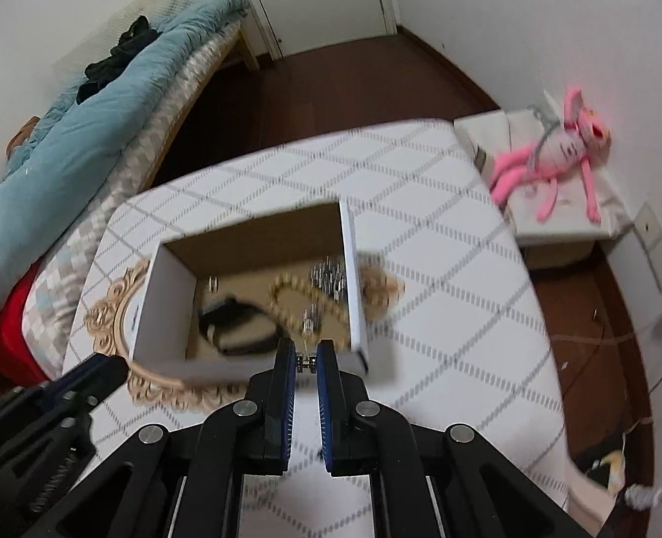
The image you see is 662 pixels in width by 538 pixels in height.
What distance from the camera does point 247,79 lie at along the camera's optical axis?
170.4 cm

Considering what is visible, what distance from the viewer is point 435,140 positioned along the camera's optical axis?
0.349m

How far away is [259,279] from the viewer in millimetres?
293

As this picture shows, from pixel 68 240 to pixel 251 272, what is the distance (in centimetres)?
40.9

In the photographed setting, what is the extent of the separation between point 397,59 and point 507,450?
1.863 meters

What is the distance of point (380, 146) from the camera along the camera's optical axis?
1.185ft

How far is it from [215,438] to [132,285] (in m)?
0.358

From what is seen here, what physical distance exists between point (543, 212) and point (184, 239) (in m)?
0.653

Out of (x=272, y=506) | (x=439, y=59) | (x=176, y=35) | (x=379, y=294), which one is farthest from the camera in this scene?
(x=439, y=59)

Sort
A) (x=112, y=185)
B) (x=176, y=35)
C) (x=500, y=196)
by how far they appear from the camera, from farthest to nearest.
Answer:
(x=176, y=35), (x=500, y=196), (x=112, y=185)

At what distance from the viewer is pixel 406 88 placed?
1.240 meters

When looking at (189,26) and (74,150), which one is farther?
(189,26)

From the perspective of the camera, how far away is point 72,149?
0.398 metres

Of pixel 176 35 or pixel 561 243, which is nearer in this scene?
pixel 561 243

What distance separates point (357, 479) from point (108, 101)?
82.0cm

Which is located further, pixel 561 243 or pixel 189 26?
pixel 189 26

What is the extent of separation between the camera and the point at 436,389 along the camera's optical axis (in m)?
0.210

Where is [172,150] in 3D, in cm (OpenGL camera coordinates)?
(-83.8, 64.0, -139.7)

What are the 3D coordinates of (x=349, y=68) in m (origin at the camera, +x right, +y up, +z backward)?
(0.130, 1.132, -1.471)

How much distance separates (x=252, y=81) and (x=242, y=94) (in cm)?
18.1

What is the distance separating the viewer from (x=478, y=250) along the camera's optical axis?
0.854 feet

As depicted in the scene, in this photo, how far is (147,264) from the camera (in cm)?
34.6

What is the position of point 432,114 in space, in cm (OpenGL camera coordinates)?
(43.2, 63.6, -110.4)
